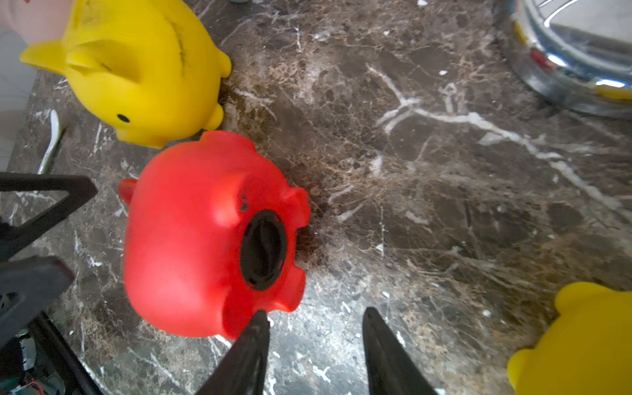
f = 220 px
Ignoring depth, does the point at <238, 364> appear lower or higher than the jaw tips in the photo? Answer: lower
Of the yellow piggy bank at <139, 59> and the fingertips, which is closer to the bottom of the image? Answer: the fingertips
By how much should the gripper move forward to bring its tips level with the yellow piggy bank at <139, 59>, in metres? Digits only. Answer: 0.108
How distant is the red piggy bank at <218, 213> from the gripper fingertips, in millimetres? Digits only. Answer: 64
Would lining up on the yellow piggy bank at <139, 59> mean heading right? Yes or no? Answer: no
